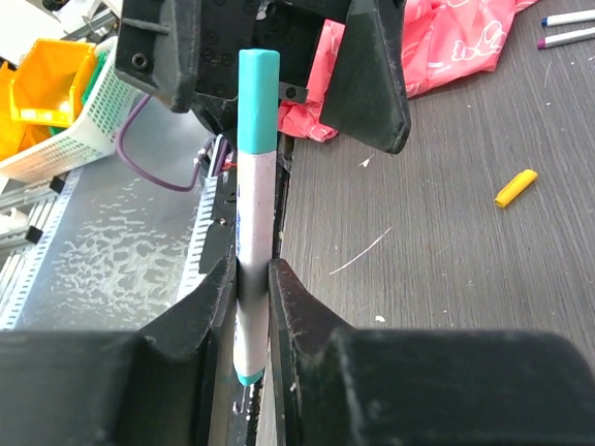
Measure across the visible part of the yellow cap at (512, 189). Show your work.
Actual size ≈ 4.6 cm
Edges: (496, 205), (533, 170)
Apparent size = √((533 − 496)² + (205 − 170)²) = 51 px
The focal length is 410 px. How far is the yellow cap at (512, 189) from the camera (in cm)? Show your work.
Distance from the camera = focal length × actual size / apparent size = 410 × 4.6 / 51 = 37.0 cm
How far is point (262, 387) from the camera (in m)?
0.401
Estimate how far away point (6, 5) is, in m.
3.249
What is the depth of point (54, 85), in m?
0.825
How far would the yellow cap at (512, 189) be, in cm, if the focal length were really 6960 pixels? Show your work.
Distance from the camera = focal length × actual size / apparent size = 6960 × 4.6 / 51 = 627.8 cm
